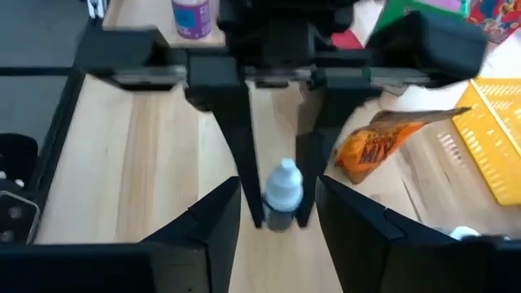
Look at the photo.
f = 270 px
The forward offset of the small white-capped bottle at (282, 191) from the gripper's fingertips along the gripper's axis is 0.3 inches.
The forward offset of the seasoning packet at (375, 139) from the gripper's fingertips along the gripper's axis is 5.0 inches.
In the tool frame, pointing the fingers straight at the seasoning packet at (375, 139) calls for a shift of 3.7 inches to the right and 0.9 inches down.
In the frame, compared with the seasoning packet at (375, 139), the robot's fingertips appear lower.
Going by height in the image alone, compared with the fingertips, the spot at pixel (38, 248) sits lower.
